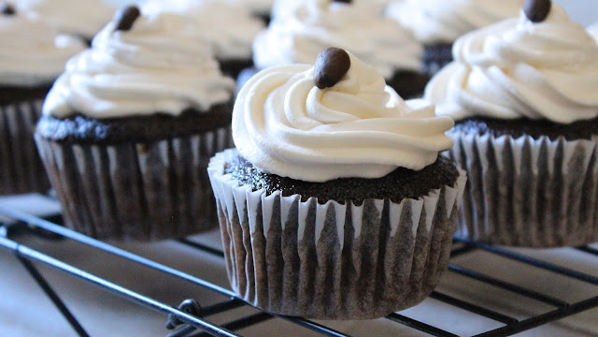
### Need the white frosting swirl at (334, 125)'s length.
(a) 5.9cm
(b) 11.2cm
(a) 5.9cm

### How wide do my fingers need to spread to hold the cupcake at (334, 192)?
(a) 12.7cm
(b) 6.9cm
(b) 6.9cm

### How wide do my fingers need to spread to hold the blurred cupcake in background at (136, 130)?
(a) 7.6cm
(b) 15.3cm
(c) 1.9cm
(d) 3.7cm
(a) 7.6cm

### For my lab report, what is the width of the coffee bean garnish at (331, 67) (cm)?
0.8cm

